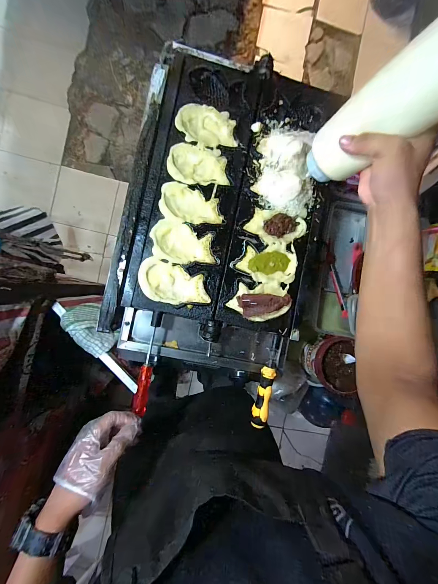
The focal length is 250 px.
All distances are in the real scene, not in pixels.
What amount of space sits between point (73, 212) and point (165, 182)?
1057 mm

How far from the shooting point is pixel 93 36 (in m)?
1.302

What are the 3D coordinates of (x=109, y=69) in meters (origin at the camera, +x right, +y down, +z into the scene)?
(-0.583, -1.188, 1.332)

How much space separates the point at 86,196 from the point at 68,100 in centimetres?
51.2

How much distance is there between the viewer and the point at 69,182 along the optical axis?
126.8cm

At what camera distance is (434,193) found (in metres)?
0.697

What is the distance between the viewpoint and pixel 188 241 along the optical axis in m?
0.477

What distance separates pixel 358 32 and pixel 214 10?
0.825 meters

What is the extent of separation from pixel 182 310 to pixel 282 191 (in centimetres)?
29.7

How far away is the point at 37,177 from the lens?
132.8cm

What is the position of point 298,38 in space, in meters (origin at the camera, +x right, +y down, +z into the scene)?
(0.452, -1.433, 1.410)

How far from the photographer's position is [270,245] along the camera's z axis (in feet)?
1.630

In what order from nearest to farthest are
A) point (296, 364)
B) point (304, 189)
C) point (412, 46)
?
point (412, 46)
point (304, 189)
point (296, 364)

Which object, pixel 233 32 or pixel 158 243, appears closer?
pixel 158 243

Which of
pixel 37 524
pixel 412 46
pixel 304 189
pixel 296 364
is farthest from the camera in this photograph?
pixel 296 364

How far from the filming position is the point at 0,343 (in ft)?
1.612

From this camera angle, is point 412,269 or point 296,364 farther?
point 296,364

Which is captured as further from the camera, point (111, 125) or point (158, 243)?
point (111, 125)

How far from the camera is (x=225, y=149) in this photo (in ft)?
1.613

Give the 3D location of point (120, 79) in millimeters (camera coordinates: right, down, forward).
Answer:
(-533, -1144, 1342)

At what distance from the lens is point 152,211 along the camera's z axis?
481 millimetres

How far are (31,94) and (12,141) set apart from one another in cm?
24.9

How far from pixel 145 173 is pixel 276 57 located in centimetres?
148.4
